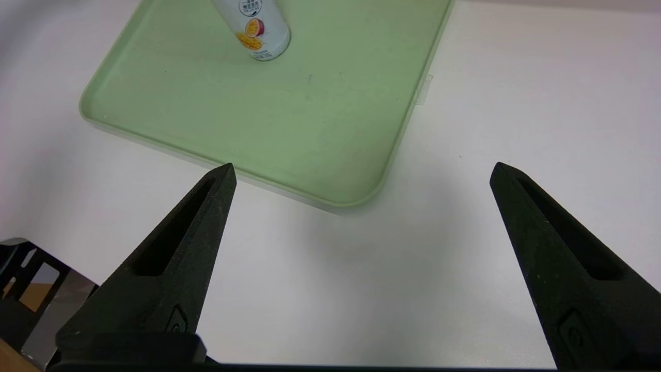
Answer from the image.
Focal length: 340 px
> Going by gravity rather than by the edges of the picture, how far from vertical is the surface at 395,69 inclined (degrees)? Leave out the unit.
90
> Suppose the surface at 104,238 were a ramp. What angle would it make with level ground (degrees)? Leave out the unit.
0
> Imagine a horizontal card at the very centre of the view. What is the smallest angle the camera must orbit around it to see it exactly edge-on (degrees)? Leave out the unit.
64
